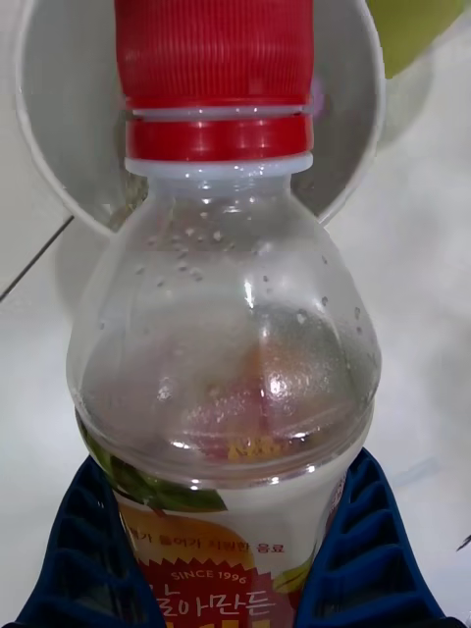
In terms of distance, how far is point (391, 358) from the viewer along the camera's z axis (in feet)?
1.501

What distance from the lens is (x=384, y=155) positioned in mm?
454

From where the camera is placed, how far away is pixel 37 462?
0.426 m

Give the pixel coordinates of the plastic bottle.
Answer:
(221,373)

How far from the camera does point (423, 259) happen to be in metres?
0.459

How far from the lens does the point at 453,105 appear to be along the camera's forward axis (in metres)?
0.459

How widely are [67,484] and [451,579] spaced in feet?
1.563

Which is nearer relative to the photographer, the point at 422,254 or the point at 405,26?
the point at 405,26

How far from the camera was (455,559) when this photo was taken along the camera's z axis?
1.543 ft

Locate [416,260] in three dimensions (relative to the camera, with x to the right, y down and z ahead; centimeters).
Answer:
(21.8, -6.6, 45.8)

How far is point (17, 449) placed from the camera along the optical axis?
0.423 metres

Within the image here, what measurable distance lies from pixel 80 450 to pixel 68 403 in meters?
0.055

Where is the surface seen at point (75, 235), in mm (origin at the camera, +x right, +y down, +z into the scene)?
(-176, -90, 425)

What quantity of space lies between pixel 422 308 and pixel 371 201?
141mm

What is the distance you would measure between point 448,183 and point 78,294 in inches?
17.87

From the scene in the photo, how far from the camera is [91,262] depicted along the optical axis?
427mm

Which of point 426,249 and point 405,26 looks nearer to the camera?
point 405,26
